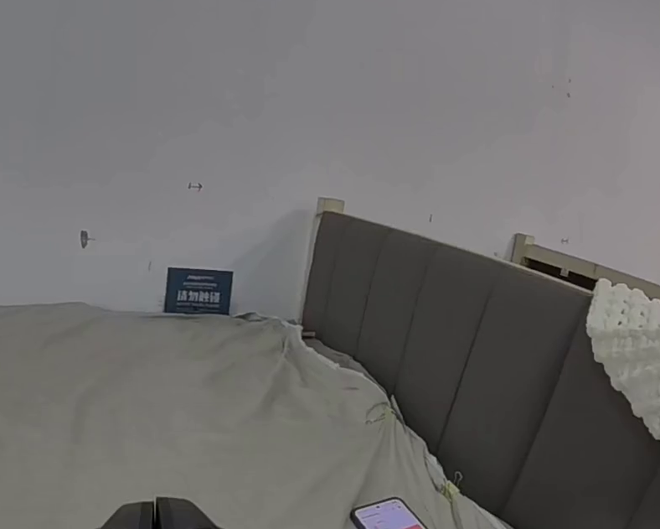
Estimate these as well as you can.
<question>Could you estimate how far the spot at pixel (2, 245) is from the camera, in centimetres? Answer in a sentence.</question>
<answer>The spot at pixel (2, 245) lies at roughly 97 centimetres from the camera.</answer>
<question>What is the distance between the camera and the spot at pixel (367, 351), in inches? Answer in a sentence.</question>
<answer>The spot at pixel (367, 351) lies at roughly 37 inches from the camera.</answer>
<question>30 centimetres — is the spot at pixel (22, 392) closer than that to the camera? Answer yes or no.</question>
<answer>No.</answer>
